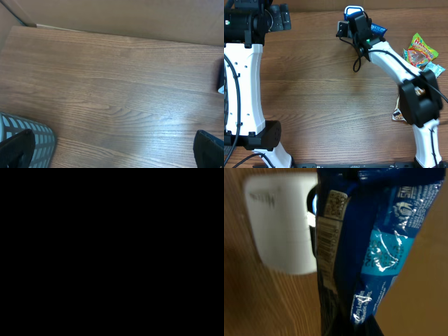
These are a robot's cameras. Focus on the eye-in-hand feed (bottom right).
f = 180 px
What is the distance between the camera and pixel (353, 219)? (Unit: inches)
2.9 inches from the camera.
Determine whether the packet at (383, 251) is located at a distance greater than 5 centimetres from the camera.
Yes.
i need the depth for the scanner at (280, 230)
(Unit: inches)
Depth: 7.1 inches.
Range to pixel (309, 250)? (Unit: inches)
6.7 inches from the camera.
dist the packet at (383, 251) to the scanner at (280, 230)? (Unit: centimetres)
Straight line: 13.2 centimetres.
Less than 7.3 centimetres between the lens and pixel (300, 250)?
No.
